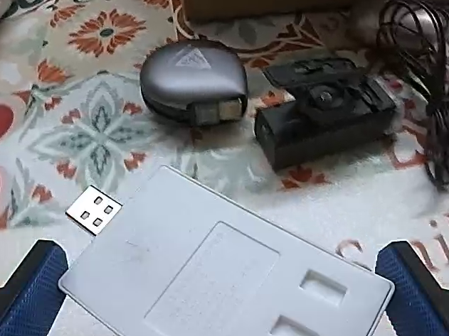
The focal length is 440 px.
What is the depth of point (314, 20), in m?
0.284
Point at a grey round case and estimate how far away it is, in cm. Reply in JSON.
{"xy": [191, 77], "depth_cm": 20.7}
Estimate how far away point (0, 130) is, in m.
0.223
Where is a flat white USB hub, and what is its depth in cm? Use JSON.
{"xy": [227, 315], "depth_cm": 9.6}
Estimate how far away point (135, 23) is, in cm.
29.0
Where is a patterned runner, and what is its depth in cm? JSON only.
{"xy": [85, 45], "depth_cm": 27.7}
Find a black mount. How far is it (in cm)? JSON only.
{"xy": [323, 119], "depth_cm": 18.9}
